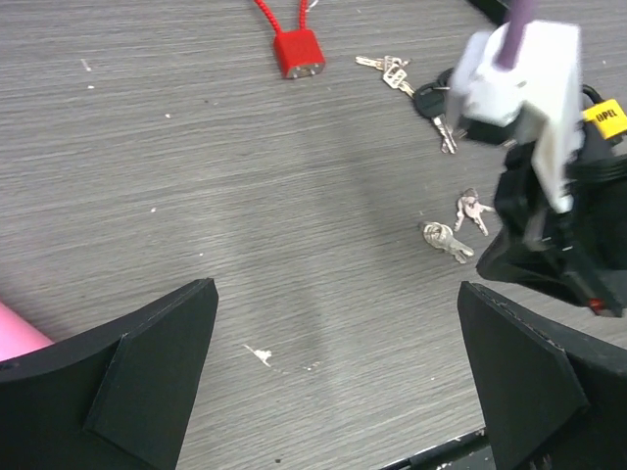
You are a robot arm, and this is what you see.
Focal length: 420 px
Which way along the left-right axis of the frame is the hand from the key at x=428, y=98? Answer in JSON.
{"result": "left"}
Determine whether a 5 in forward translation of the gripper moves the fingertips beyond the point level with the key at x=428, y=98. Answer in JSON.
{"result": false}
